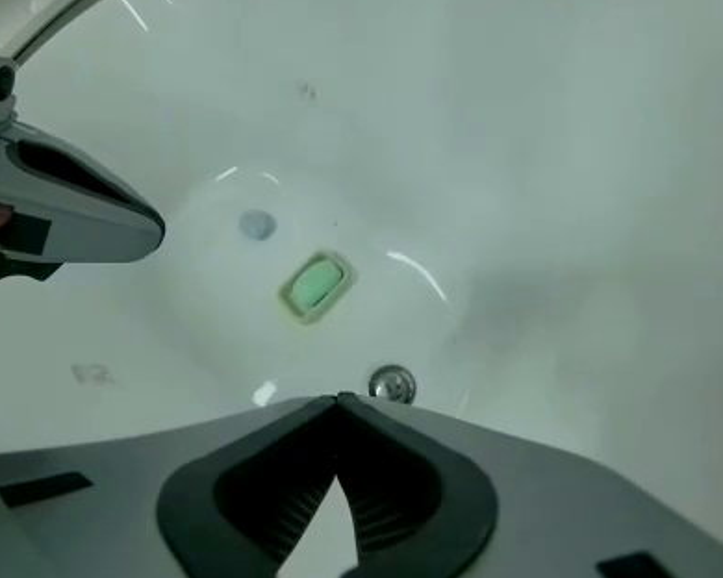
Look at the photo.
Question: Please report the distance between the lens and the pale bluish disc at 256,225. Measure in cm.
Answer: 50.7 cm

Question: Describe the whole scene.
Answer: A camera looks down into a smooth white basin, where a pale green bar that looks like soap sits in a small rectangular dish. A round metal fitting and a faint bluish round spot are also visible in the basin. Grey and black gripper parts fill the bottom of the view, and another grey and black device reaches in from the left.

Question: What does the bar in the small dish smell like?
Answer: A photo can't tell that.

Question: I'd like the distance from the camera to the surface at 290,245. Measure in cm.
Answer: 49.0 cm

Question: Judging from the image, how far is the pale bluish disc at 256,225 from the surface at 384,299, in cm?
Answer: 28.1 cm

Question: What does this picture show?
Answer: It shows a gripper's view down into a white basin holding a pale green bar in a small dish, with a second grey and black device at the left.

